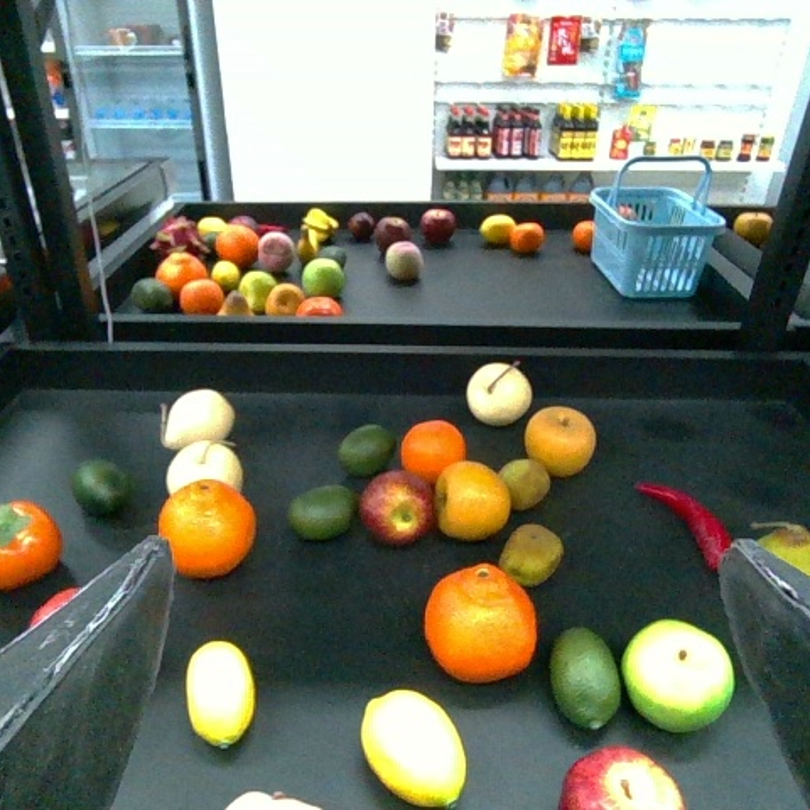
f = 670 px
Fingertips to the lemon at (410, 741), what's the distance? Round it. Write numbers in words.
eighteen inches
